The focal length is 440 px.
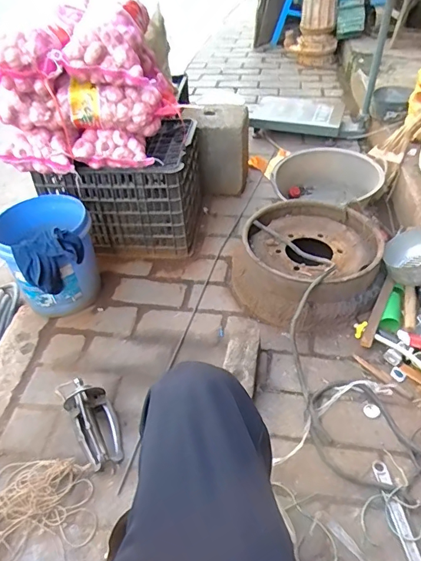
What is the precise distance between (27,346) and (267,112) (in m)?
1.600

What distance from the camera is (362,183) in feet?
6.329

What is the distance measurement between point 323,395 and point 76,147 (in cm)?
98.2

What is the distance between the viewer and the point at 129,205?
4.686ft

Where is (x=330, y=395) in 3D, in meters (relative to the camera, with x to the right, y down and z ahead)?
(0.293, 0.281, 1.072)

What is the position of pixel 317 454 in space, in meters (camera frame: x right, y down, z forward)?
(0.234, 0.381, 0.949)

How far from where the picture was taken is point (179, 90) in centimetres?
193.6

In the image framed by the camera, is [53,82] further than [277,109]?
No

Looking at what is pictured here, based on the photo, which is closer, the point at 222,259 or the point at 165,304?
the point at 165,304

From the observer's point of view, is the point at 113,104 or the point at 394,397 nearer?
the point at 394,397

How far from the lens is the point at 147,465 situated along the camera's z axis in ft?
1.562

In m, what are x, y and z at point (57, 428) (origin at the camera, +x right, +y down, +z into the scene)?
(-0.367, 0.355, 1.031)

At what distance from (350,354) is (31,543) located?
0.866 metres

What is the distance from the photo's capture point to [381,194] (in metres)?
1.696

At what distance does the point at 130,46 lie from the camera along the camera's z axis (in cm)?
116.0

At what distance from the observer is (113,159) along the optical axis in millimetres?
1316

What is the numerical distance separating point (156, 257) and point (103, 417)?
2.123 ft

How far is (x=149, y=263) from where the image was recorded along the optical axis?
5.068 feet

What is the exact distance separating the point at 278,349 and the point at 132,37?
0.890m

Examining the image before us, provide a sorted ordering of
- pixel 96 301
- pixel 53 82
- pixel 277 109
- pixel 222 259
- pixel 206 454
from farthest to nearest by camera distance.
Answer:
pixel 277 109
pixel 222 259
pixel 96 301
pixel 53 82
pixel 206 454

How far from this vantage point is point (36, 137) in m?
1.305

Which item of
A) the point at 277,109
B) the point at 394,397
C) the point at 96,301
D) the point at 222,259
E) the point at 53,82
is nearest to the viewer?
the point at 394,397

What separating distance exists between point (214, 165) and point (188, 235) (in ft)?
1.264
